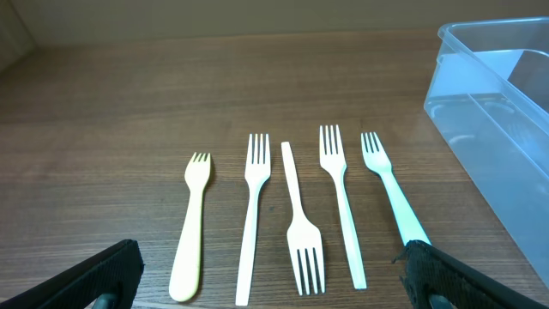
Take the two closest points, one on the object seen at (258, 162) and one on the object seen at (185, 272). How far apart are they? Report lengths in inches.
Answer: 1.2
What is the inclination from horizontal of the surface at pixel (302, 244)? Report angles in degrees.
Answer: 15
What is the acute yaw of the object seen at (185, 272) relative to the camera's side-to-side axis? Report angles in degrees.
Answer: 86
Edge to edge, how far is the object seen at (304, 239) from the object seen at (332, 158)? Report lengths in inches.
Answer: 0.8
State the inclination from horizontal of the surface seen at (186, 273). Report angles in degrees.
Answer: 1
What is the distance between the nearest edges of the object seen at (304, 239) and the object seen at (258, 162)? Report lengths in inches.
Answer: 0.5
